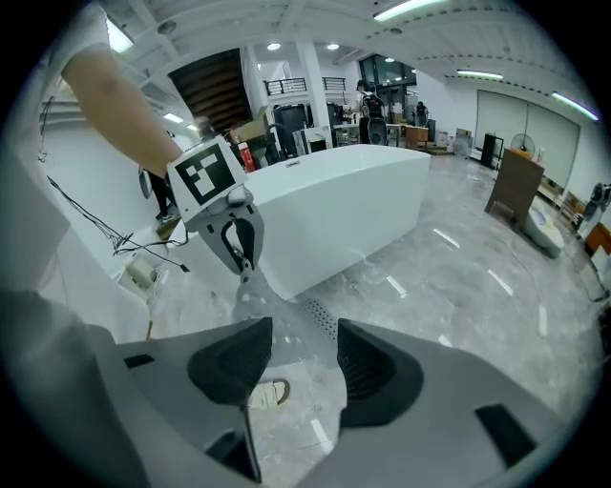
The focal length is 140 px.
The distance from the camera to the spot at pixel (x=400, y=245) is 96.9 cm.
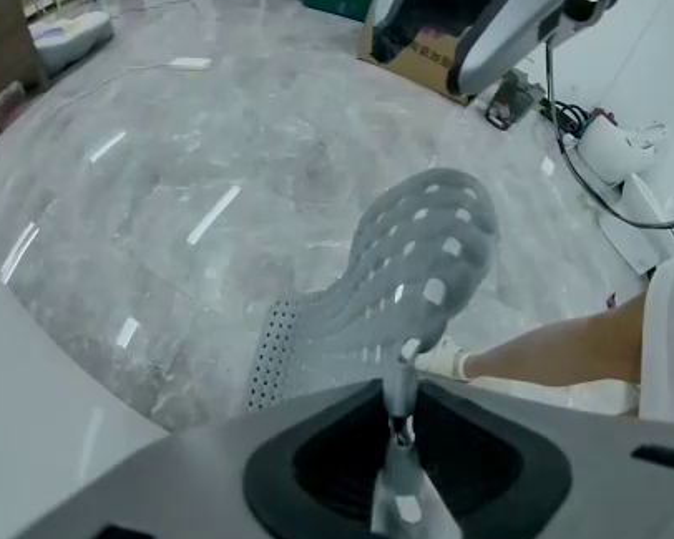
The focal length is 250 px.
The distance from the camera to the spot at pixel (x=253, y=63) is 123.2 cm.
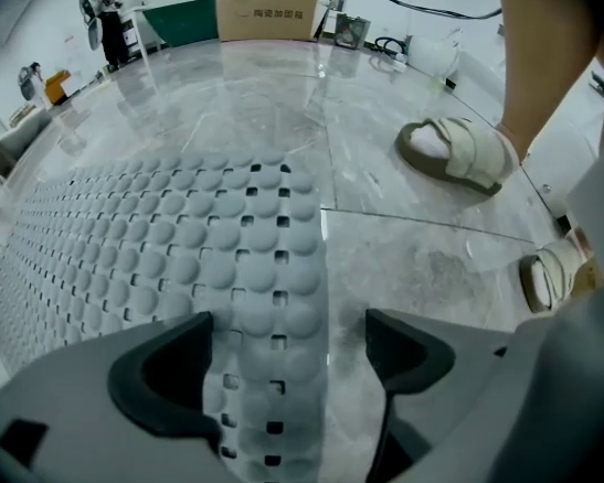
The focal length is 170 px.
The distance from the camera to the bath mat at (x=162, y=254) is 10.6 cm.
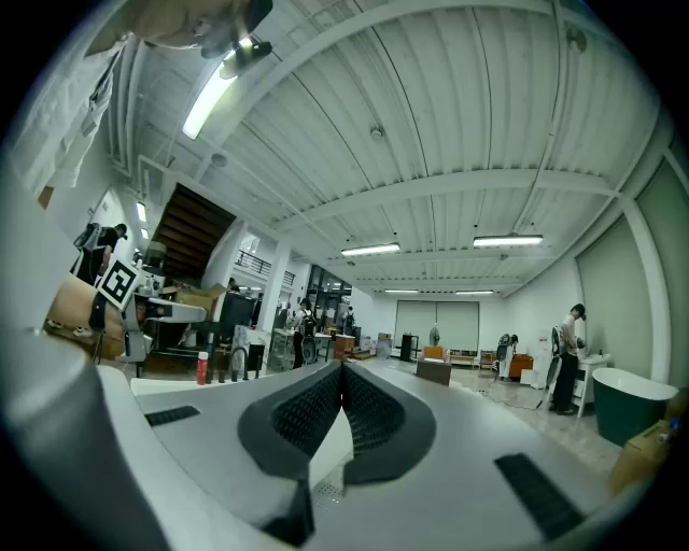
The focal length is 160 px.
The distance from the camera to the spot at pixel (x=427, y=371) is 201.4 cm.
